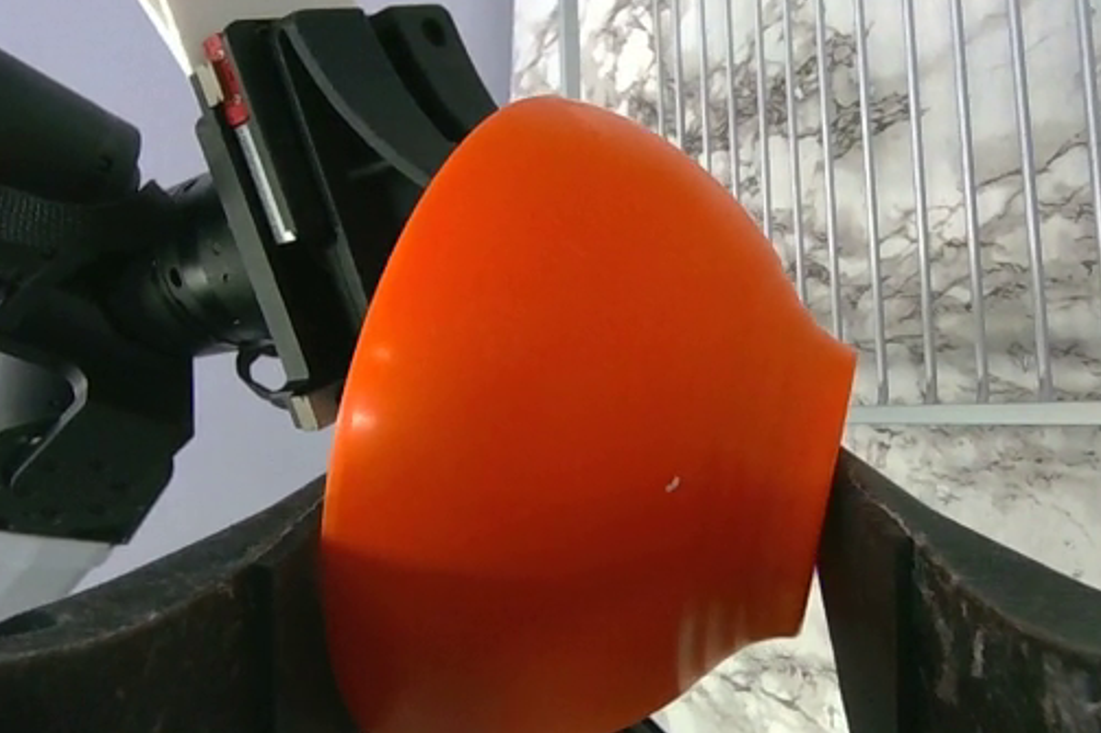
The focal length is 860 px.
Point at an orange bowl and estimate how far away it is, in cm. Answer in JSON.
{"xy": [594, 403], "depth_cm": 10.5}
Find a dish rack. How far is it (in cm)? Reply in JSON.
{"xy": [988, 309], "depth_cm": 33.9}
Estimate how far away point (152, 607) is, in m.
0.079
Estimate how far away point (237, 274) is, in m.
0.232
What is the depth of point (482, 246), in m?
0.105
